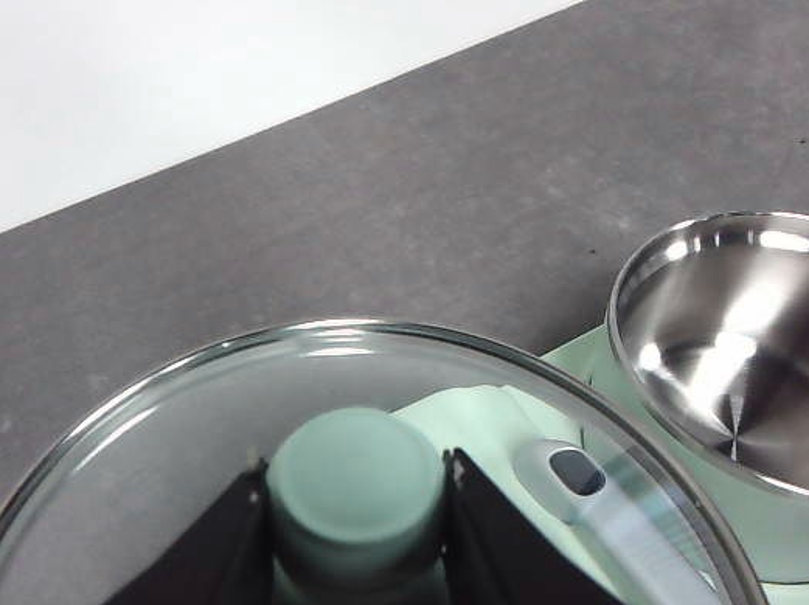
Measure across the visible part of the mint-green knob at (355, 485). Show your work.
Actual size: about 2.9 cm
Edges: (355, 408), (355, 588)
Apparent size = 588 - 408 = 180 px
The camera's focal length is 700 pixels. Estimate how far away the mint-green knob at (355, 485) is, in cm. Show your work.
Depth = focal length * actual size / apparent size = 700 * 2.9 / 180 = 11.3 cm
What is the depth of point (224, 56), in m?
0.60
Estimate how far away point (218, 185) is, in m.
0.62
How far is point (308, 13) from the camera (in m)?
0.61
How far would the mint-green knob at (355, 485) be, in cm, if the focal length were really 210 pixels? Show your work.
Depth = focal length * actual size / apparent size = 210 * 2.9 / 180 = 3.4 cm
